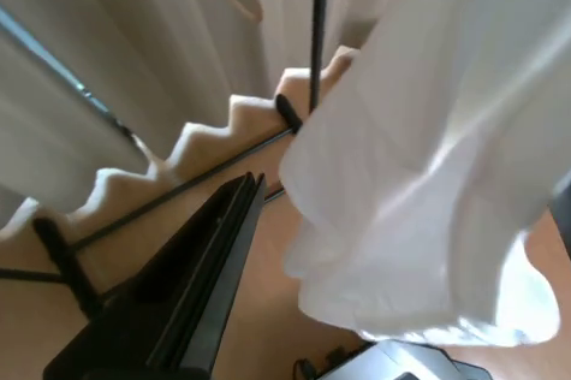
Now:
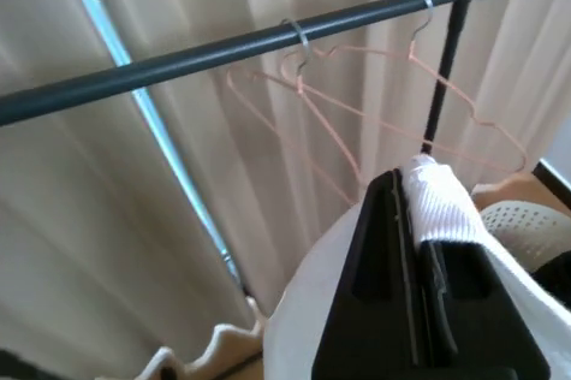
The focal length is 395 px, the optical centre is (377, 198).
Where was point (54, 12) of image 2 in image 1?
out of view
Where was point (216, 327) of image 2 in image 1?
[100, 171]
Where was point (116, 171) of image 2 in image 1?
out of view
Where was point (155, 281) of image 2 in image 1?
out of view
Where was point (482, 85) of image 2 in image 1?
out of view
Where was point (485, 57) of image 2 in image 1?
out of view
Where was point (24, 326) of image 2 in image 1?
out of view
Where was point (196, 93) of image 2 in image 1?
out of view
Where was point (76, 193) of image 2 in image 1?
out of view
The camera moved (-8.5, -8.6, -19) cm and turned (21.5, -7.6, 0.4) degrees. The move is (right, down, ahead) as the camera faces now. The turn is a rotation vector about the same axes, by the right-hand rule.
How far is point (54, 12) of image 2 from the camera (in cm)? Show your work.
Same point in image 1: out of view, so can't triangulate
Estimated depth ≈ 45.4 cm
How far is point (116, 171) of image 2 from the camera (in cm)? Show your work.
Same point in image 1: out of view, so can't triangulate
Estimated depth ≈ 68.5 cm
